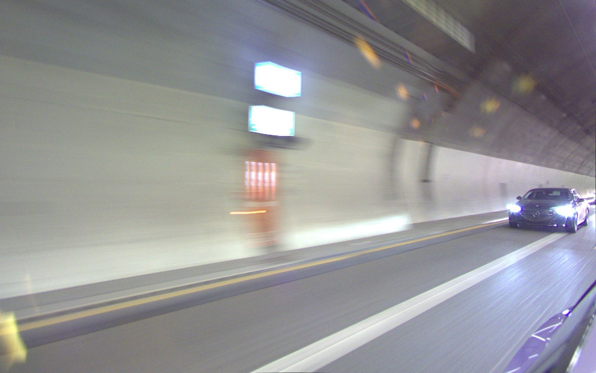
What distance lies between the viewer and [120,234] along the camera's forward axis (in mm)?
4748

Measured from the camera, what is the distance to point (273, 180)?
685cm

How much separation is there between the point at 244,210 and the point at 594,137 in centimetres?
3685

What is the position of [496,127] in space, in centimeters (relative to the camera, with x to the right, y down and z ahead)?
(1016, -267, 1548)

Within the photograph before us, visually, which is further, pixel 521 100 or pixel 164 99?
pixel 521 100

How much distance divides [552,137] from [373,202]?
21.0m

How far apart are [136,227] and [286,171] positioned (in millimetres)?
3310

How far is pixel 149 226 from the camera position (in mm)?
5031

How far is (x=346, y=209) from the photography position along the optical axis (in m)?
8.21

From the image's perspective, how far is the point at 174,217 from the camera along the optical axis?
5.36m

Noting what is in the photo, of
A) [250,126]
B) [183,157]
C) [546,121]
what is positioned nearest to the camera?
[183,157]

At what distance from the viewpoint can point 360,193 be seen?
8.75m

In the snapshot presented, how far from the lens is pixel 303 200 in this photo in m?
7.32

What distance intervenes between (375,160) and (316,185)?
2.54m

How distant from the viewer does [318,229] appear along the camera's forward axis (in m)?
7.38

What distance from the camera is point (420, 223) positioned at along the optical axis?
10.9 metres

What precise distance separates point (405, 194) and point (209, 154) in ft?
26.1

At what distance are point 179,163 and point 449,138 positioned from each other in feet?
38.0

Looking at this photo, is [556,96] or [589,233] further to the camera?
[556,96]

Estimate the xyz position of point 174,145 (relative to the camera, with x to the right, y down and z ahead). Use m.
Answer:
(-2.11, -0.63, 5.43)

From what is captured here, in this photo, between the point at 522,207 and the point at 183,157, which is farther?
the point at 522,207

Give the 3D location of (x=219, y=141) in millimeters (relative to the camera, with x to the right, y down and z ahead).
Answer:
(-1438, -762, 5968)

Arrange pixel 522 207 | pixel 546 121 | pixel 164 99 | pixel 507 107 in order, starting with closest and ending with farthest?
pixel 164 99, pixel 522 207, pixel 507 107, pixel 546 121
